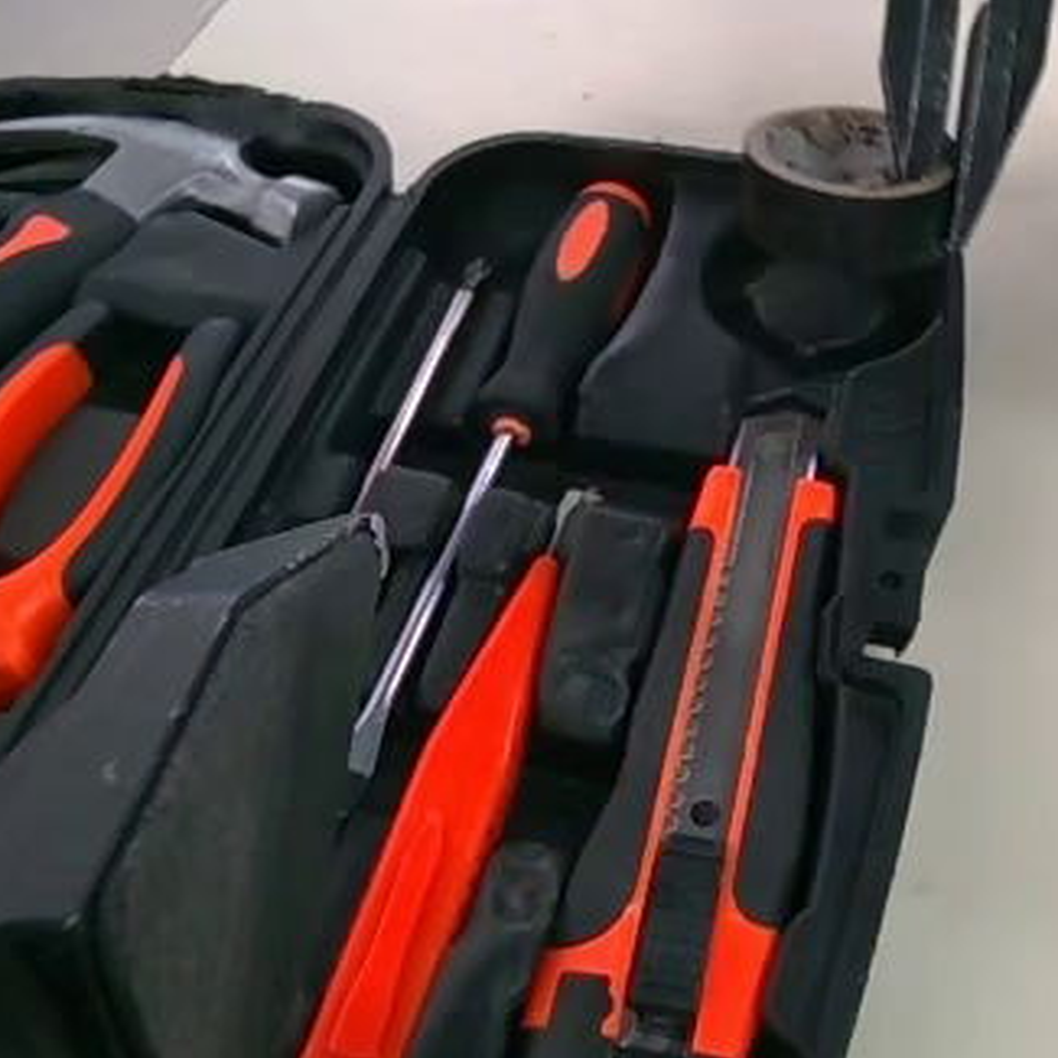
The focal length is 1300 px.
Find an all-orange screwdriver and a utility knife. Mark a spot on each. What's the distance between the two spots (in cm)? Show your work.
All-orange screwdriver: pixel (437, 821), depth ~ 22.3 cm
Utility knife: pixel (714, 753), depth ~ 23.2 cm
Difference across the image ~ 4.9 cm
Depth difference = 23.2 - 22.3 = 0.9 cm
Total distance = sqrt(difference across the image**2 + depth difference**2) = sqrt(4.9**2 + 0.9**2) = 5.0 cm
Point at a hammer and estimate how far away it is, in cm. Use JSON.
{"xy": [99, 183], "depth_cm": 33.2}
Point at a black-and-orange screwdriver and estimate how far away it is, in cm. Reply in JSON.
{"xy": [558, 310], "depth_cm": 29.8}
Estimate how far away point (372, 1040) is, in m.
0.200
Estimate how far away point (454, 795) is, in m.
0.227
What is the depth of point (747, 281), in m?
0.310
